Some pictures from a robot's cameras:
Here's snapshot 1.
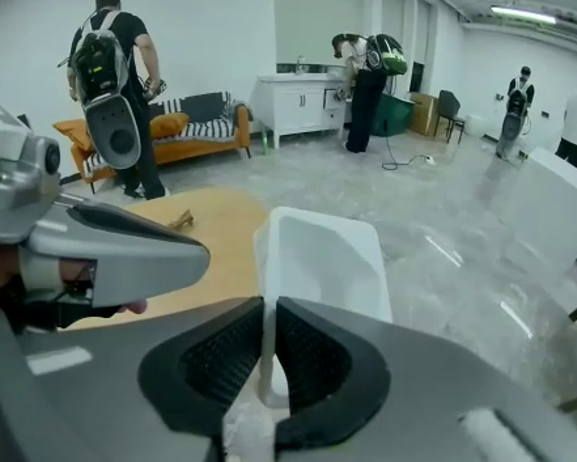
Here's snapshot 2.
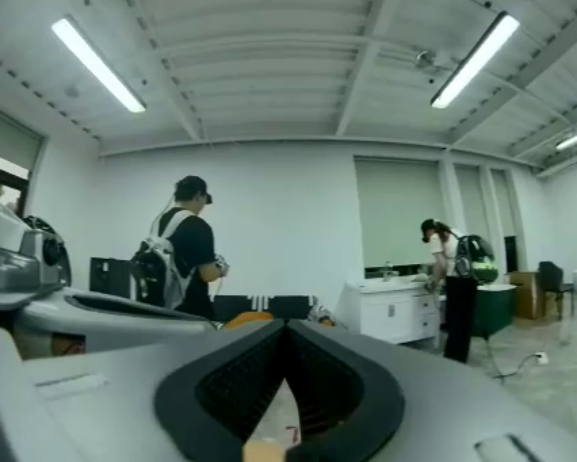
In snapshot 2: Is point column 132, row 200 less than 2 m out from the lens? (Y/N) N
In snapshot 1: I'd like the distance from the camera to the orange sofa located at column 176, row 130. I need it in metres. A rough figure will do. 1.4 m
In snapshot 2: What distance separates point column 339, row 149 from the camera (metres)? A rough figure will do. 2.6 m
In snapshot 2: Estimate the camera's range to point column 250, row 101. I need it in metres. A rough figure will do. 2.0 m
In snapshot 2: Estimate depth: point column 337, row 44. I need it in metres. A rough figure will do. 1.3 m
